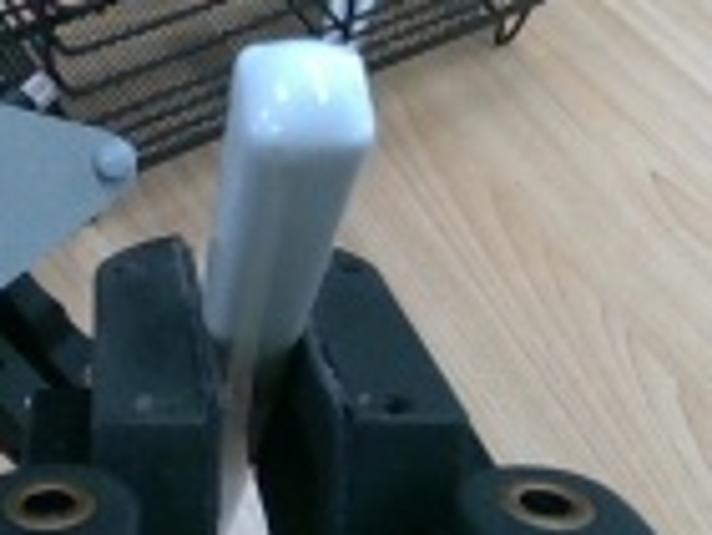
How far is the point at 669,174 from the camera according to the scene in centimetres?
42.6

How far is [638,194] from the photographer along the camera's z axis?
1.375 feet

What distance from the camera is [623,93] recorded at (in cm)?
44.9

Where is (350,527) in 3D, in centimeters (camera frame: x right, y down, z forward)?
(-0.1, 1.8, 7.9)

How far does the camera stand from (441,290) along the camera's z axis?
15.14 inches

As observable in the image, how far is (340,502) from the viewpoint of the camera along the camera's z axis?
0.079m

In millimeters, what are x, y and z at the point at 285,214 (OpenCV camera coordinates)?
(-5, -4, 75)

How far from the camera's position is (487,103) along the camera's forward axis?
43.8 centimetres

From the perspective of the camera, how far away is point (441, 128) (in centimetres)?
42.7

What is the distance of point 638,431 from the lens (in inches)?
14.27

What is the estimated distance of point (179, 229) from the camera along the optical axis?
38.5 centimetres

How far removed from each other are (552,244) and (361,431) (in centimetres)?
33.1

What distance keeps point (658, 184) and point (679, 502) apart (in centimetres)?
12.4

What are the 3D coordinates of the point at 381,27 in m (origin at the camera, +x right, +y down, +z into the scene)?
(0.008, -0.095, 0.446)
